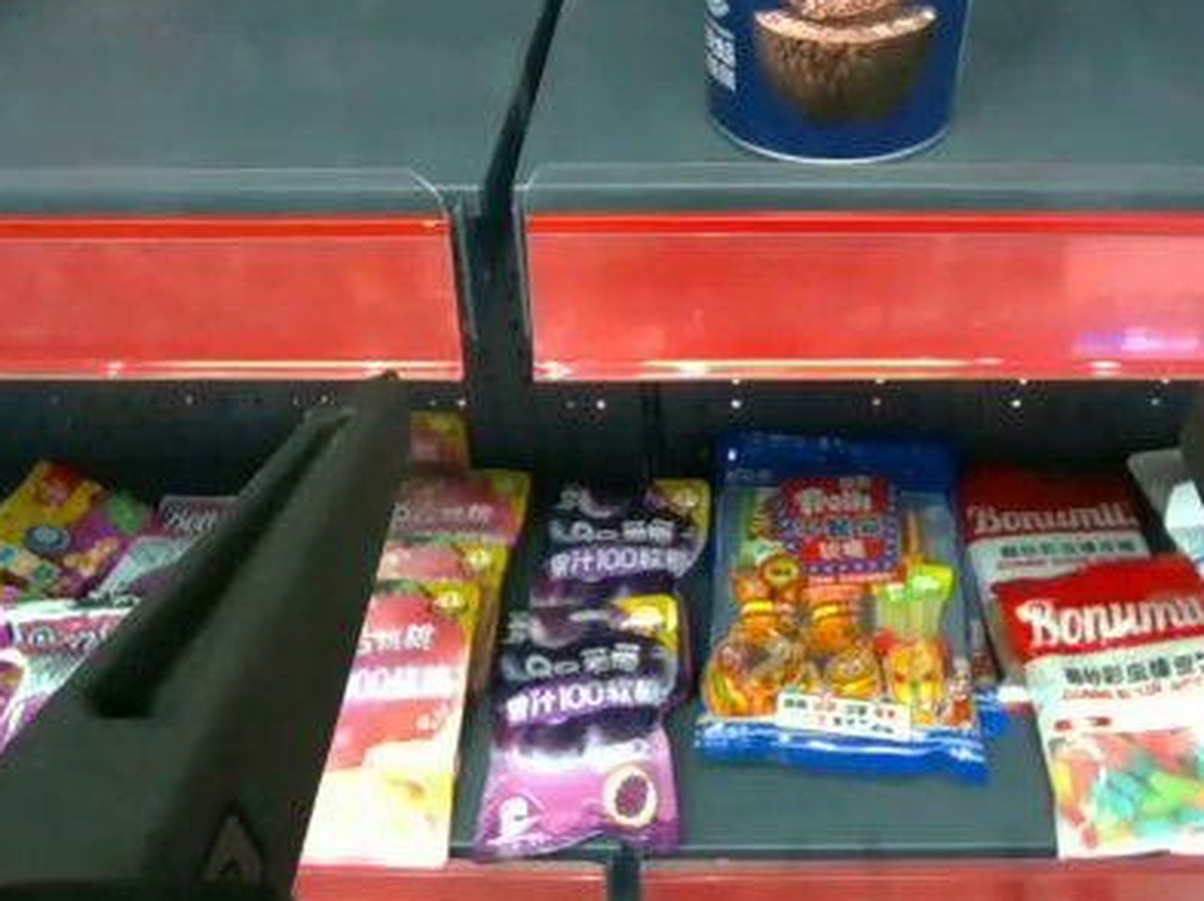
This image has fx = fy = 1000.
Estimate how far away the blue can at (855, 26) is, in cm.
26.0
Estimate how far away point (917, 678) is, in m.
0.569
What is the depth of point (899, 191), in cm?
26.9
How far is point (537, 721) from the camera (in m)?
0.549
